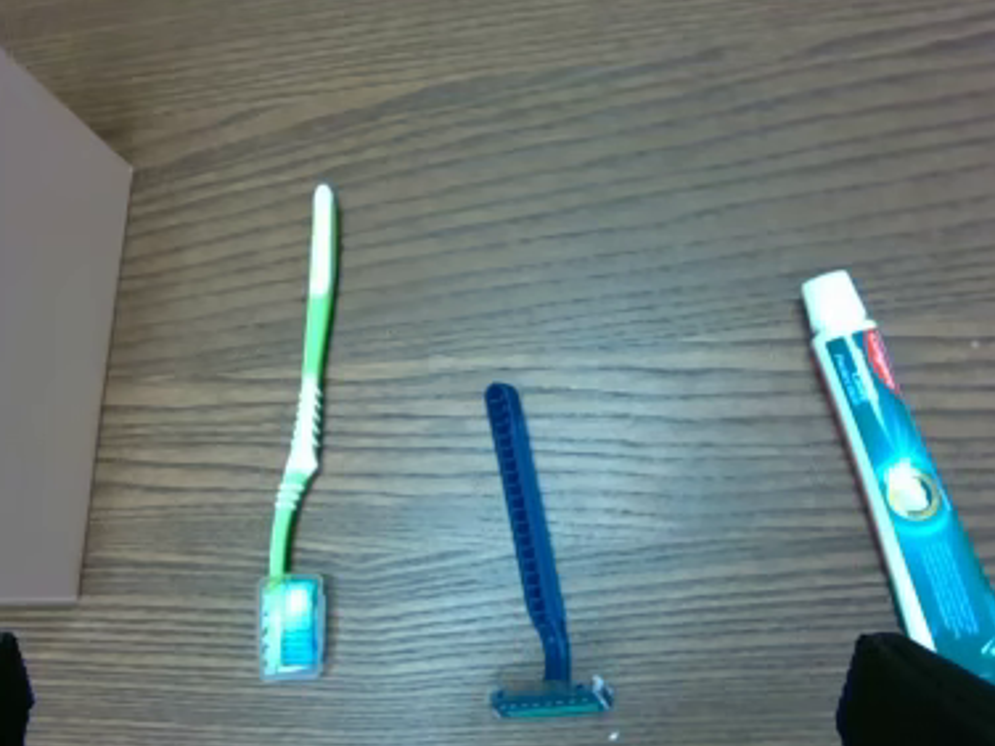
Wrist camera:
If this photo were rotated 180 degrees, would the teal Colgate toothpaste tube end up right of centre?
1. yes
2. no
2
From the camera's view, if the gripper moved a little leftward, would the space between it and the teal Colgate toothpaste tube get smaller or larger?
1. larger
2. smaller
1
